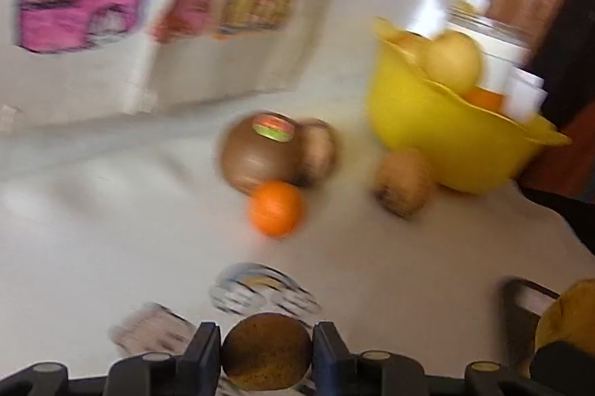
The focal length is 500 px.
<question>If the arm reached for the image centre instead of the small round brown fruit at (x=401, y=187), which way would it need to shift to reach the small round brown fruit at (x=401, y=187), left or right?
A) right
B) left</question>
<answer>A) right</answer>
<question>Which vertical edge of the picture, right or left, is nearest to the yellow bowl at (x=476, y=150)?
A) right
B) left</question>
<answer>A) right</answer>
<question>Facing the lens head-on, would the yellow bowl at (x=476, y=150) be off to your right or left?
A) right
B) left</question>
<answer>B) left</answer>
